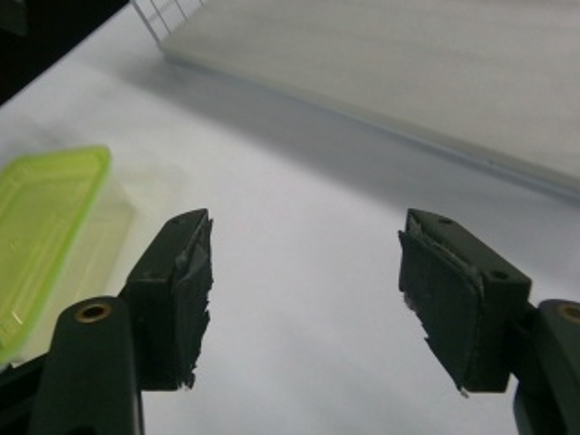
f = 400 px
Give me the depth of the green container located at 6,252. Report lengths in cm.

About 24 cm.

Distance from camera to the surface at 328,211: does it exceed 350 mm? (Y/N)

N

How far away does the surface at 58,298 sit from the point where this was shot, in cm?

It's 27 cm away.

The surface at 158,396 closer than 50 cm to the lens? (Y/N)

Y

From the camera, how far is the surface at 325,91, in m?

Depth: 0.28 m.

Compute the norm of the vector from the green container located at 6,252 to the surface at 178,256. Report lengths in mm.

That's roughly 228 mm.

